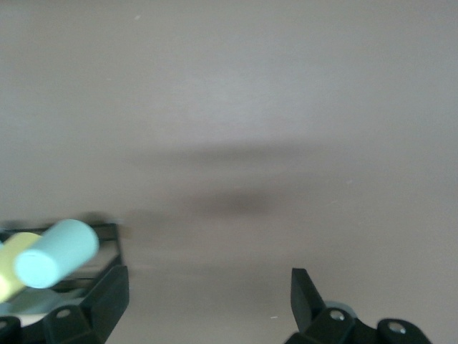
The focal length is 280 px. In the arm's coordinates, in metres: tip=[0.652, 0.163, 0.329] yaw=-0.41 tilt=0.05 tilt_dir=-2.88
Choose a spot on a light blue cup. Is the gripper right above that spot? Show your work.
Light blue cup: at (69, 244)
Spot straight below the gripper: (230, 178)
Gap right in the picture ≈ -0.222 m
Gap up in the picture ≈ -0.067 m
Picture right, in the arm's axes = (cos(yaw), sin(yaw)) = (cos(-0.41), sin(-0.41)) = (0.917, -0.399)
Picture up, in the arm's axes = (-sin(yaw), cos(yaw)) = (0.399, 0.917)
Move = gap right × picture right + gap up × picture up = -0.222 × (0.917, -0.399) + (-0.067) × (0.399, 0.917) = (-0.230, 0.027) m
Target = tip + move = (0.652, 0.163) + (-0.230, 0.027) = (0.422, 0.190) m
Length of the move = √((-0.230)² + 0.027²) = 0.232 m
Lined up (within 0.02 m)? 0.232 ≥ 0.02, so no
